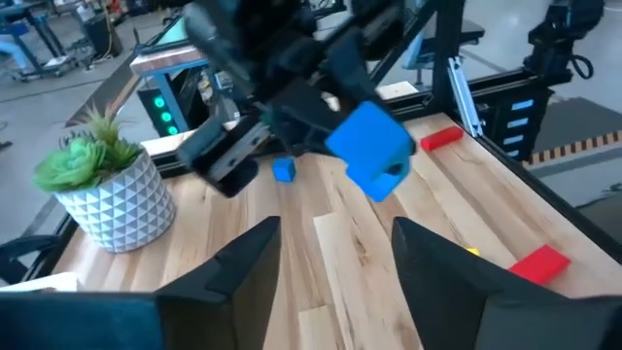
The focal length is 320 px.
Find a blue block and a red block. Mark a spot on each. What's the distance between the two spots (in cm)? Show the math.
Blue block: at (370, 141), depth: about 15.0 cm
Red block: at (545, 262), depth: about 34.5 cm
Gap across the image: about 25.6 cm
Depth gap = 34.5 - 15.0 = 19.5 cm
Distance = sqrt(gap across the image^2 + depth gap^2) = sqrt(25.6^2 + 19.5^2) = 32.2 cm
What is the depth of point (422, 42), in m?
1.800
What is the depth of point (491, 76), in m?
0.707
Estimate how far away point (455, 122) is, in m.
0.623
